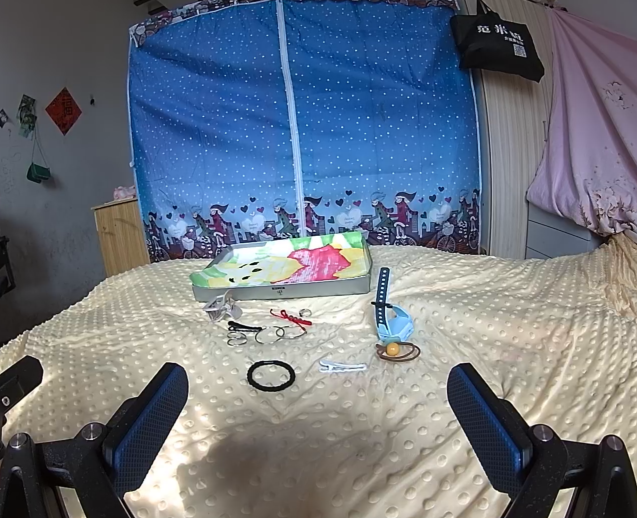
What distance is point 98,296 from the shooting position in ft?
2.112

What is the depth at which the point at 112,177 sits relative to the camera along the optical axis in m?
2.350

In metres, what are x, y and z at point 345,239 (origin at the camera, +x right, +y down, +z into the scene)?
(0.066, -0.047, 0.762)

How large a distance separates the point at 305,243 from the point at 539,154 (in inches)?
48.01

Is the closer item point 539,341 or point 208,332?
point 539,341

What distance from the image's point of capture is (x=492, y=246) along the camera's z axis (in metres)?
1.276

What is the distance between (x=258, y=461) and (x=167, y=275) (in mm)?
596

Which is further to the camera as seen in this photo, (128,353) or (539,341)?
(128,353)

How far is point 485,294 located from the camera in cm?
49.0

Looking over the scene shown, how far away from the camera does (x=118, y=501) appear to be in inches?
1.54

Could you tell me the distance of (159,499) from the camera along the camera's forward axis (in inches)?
6.90

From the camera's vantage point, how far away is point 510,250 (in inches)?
49.64

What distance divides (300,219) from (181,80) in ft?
2.805

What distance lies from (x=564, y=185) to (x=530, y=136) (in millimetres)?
338

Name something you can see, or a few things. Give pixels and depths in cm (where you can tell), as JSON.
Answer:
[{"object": "white clip", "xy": [342, 366], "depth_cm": 36.1}, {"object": "light blue watch", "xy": [389, 317], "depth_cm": 43.9}, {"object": "red string", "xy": [290, 317]}, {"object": "orange bead", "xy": [395, 350], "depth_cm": 38.2}, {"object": "black hair tie", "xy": [270, 375]}, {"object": "clear clip", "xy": [221, 310]}]

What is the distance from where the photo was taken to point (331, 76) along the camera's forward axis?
41.73 inches

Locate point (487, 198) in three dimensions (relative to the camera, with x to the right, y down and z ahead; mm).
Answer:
(762, -280, 1222)

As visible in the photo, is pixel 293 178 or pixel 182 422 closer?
pixel 182 422
